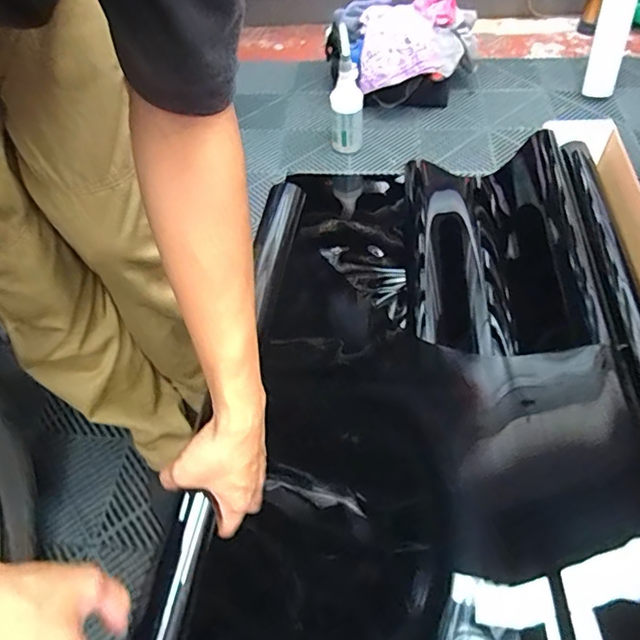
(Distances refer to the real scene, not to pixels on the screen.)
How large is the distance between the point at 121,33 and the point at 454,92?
1.513m

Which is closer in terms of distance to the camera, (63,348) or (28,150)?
(28,150)

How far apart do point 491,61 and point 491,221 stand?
76.6cm

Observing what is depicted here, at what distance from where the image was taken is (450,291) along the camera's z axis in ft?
3.855

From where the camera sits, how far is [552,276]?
43.01 inches

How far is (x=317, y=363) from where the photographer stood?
1.227 m

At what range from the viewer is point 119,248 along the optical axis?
0.549 m

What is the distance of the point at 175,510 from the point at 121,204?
57.9 centimetres

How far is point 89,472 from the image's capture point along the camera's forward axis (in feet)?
3.155

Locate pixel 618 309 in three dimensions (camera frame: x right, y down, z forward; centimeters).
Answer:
(55.6, -2.0, 96.1)

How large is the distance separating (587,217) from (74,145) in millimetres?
1034

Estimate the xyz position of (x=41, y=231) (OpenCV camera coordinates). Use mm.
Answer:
(-301, -96, 557)

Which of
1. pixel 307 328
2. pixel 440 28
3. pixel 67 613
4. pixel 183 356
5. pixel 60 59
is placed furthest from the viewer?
pixel 440 28

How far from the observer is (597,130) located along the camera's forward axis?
122.8 centimetres

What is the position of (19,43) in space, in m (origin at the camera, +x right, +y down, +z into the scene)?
(-0.258, -0.238, 0.443)

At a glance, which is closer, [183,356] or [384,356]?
[183,356]

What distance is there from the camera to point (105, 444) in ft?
3.299

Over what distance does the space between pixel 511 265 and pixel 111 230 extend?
0.898 meters

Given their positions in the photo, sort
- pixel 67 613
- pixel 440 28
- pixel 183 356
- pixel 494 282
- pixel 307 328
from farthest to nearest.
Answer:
pixel 440 28 → pixel 307 328 → pixel 494 282 → pixel 183 356 → pixel 67 613

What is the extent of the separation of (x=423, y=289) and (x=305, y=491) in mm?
531

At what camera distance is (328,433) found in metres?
1.132

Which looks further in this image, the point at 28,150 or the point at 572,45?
the point at 572,45

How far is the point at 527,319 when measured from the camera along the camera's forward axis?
1.053 m
